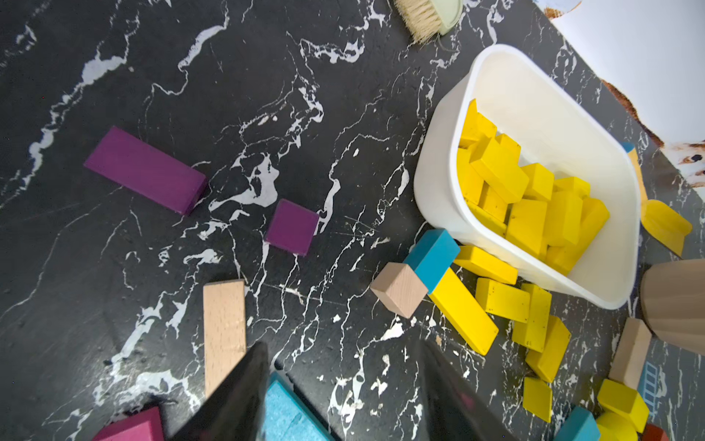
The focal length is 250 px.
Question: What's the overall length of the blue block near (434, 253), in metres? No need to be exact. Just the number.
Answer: 0.05

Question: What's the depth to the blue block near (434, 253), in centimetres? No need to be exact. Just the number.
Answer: 21

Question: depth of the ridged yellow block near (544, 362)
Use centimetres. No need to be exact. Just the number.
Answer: 26

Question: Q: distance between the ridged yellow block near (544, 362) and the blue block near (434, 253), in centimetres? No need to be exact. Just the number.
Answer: 18

